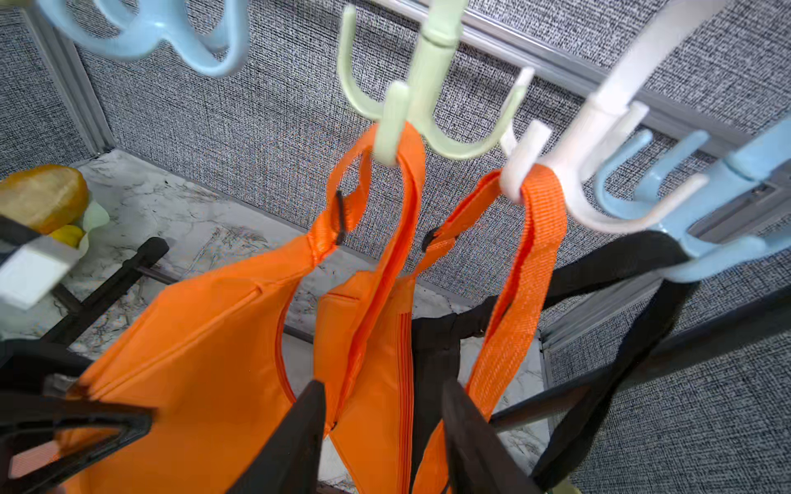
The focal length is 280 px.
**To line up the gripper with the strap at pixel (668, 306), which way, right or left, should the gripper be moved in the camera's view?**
right

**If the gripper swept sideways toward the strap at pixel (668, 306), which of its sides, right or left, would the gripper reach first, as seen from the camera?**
left

